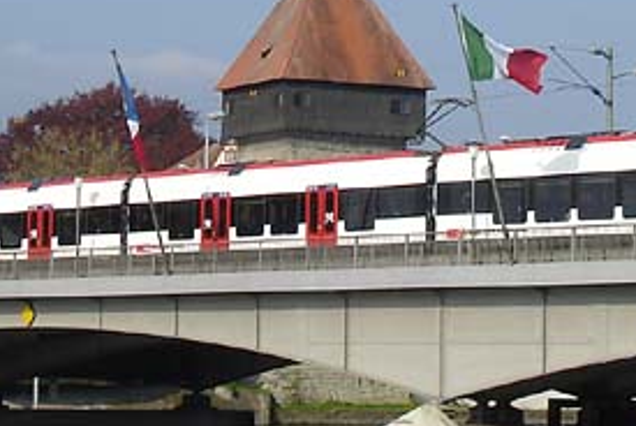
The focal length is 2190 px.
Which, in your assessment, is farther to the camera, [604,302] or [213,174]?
[213,174]

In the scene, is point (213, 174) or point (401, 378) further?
point (213, 174)

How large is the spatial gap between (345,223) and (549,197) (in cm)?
747

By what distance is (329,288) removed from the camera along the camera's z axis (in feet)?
189

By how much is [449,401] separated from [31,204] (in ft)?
73.7

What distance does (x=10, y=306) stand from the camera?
225ft

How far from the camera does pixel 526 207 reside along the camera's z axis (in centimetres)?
5901

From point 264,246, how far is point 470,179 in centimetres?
846

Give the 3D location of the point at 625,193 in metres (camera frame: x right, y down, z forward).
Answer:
(7.95, -0.51, 56.60)

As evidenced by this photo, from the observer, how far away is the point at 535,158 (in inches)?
2322

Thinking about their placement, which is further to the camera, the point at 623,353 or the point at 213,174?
the point at 213,174

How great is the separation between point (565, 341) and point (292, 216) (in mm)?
13681

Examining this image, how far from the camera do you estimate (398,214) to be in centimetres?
6238

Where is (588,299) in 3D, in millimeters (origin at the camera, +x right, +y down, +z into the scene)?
(6576, 2108, 53198)

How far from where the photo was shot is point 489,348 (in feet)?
182

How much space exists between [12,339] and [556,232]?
2438 cm

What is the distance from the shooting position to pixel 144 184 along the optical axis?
6898cm

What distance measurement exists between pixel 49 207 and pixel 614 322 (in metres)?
26.5

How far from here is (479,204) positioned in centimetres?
6016

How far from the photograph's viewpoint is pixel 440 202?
61.3 meters

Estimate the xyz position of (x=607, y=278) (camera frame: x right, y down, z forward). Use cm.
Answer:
(684, 156, 5182)
